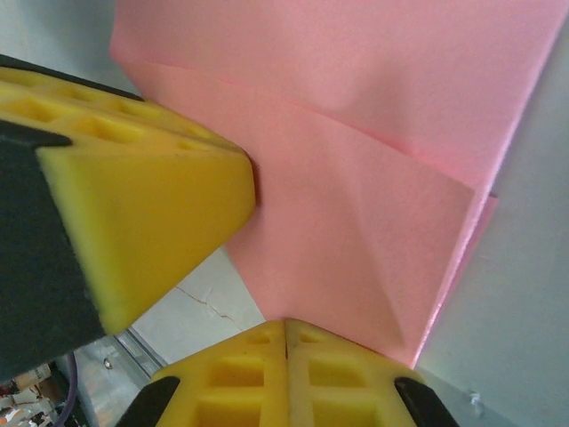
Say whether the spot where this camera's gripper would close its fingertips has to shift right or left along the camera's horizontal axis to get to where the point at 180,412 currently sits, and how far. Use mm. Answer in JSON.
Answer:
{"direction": "left", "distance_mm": 18}

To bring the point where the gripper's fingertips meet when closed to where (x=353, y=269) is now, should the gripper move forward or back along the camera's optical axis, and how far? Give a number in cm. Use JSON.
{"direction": "back", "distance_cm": 2.4}

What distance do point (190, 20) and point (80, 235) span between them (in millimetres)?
53

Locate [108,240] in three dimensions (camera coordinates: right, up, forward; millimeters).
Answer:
(-28, -4, 55)

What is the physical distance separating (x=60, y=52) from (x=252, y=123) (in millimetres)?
107

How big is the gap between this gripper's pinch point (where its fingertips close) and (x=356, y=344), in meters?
0.023

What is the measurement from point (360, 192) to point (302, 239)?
20 millimetres

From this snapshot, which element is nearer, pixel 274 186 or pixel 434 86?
pixel 434 86

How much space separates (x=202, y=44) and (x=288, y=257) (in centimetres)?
5.2

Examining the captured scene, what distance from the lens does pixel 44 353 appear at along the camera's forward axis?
0.195ft

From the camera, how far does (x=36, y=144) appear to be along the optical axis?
0.154ft

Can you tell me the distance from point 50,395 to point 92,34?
2.501ft

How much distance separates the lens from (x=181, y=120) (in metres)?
0.085

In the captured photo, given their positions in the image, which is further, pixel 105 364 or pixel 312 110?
pixel 105 364

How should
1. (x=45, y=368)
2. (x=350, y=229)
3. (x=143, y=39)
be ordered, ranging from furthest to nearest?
(x=45, y=368) > (x=143, y=39) > (x=350, y=229)

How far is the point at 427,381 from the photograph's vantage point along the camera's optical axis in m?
0.068

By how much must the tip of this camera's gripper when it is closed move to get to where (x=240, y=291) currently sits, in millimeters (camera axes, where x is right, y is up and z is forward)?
(-14, 10, 11)

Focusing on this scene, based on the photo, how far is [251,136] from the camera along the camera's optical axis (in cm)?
7.6

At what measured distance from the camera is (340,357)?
7.2 centimetres

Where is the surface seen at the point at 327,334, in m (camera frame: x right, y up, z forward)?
(0.010, -0.028, 0.081)

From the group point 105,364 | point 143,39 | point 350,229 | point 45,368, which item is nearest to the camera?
point 350,229

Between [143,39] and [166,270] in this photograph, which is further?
[143,39]

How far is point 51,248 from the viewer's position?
0.171 feet

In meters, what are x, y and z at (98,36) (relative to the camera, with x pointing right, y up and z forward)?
(-0.057, 0.055, 0.107)

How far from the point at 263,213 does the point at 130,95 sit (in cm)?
4.9

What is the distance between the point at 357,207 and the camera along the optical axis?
0.210 ft

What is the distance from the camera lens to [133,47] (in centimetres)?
9.5
